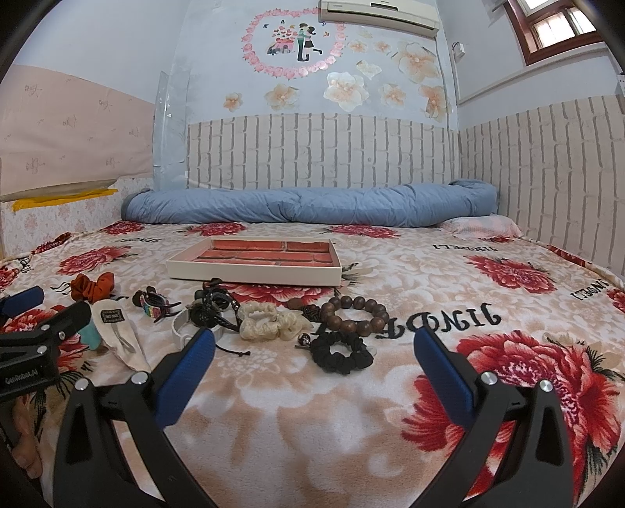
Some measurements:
> Looking at this photo, is the spot at (411,137) or the spot at (283,197) farther from where the picture was taken?
The spot at (411,137).
> Camera-to-spot at (390,210) range?
39.4 inches.
> Estimate the camera's range to the spot at (313,195).
42.3 inches.
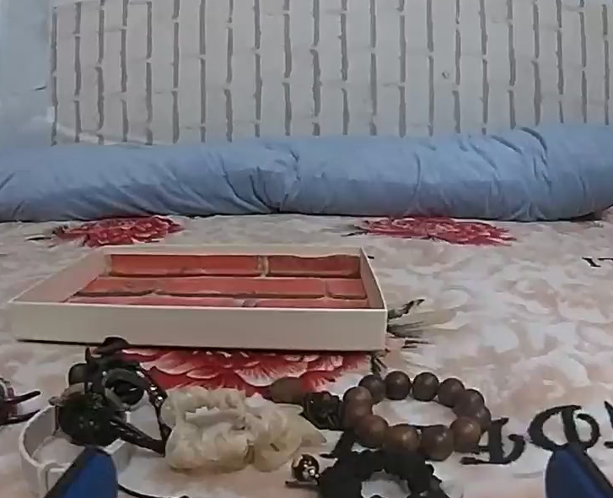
> Looking at this photo, is the spot at (475,343) or the spot at (395,465) farther from where the picture was taken?
The spot at (475,343).
> Camera-to-spot at (177,157) range?
42.9 inches.
> Estimate the camera's range to the spot at (527,223).
39.0 inches.
